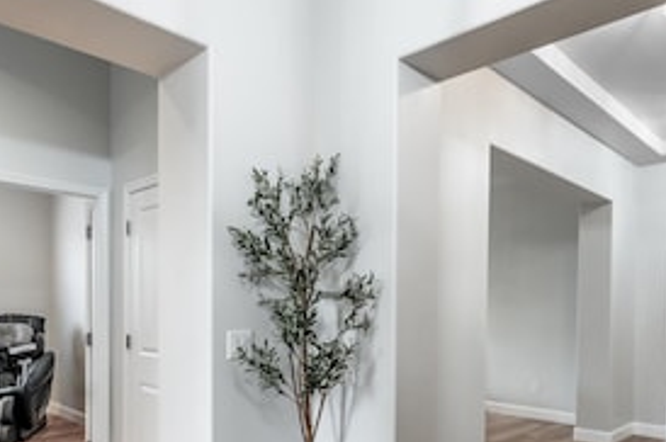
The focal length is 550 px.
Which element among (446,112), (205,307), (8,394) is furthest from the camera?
(8,394)

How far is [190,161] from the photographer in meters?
2.47

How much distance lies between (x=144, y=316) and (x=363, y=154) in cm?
171

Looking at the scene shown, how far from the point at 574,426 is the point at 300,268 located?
4.13 metres

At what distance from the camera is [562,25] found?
217 cm

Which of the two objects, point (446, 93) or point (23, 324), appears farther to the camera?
point (23, 324)

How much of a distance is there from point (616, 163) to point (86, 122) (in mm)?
4517

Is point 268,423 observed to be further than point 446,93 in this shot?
No

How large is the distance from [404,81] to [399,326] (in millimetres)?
1048

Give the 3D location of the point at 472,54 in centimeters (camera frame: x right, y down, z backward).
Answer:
(59, -65, -241)

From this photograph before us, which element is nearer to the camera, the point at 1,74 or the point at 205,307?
the point at 205,307

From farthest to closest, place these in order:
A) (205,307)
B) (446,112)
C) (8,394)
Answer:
(8,394)
(446,112)
(205,307)

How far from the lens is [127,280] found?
11.5 feet

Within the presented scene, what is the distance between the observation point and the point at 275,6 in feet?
8.81

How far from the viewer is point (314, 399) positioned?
2473 mm

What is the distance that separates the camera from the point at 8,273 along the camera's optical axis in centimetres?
657

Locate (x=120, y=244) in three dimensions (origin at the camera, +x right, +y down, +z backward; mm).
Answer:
(-1379, 204, -3682)

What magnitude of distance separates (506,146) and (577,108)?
2.66ft

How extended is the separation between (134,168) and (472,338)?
238 cm

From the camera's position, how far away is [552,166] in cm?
423

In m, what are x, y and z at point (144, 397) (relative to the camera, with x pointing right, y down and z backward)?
(-1.16, 1.13, -3.30)

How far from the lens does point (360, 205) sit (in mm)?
2480

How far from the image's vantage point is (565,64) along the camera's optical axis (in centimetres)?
372
